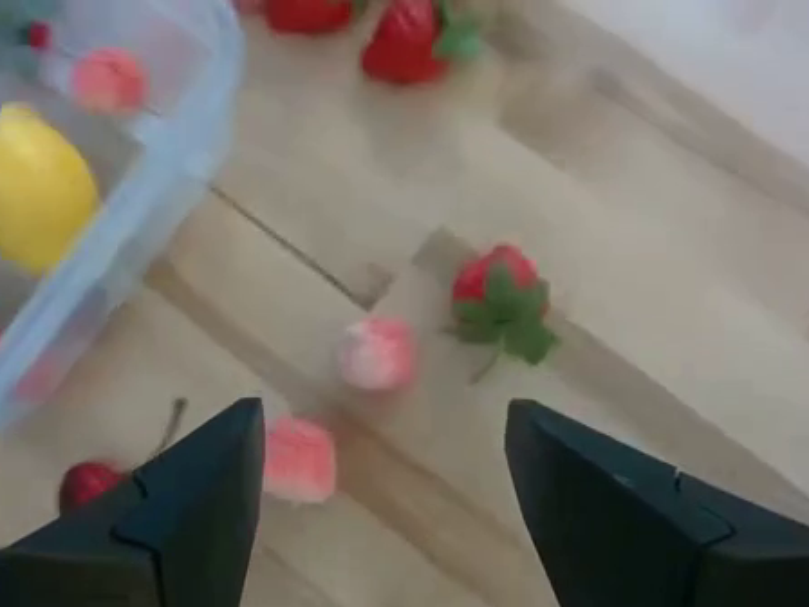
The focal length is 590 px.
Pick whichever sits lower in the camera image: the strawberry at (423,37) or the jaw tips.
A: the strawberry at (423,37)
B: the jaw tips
B: the jaw tips
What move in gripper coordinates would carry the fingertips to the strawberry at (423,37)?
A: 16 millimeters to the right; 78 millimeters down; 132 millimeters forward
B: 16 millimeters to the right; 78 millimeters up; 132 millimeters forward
B: 16 millimeters to the right; 78 millimeters up; 132 millimeters forward
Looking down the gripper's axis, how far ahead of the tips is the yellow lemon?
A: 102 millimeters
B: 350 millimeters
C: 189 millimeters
A: 102 millimeters
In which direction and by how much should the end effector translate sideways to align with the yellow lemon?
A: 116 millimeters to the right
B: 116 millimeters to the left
B: 116 millimeters to the left
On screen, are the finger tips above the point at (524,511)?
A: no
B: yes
B: yes
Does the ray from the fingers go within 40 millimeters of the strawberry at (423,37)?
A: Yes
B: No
B: No
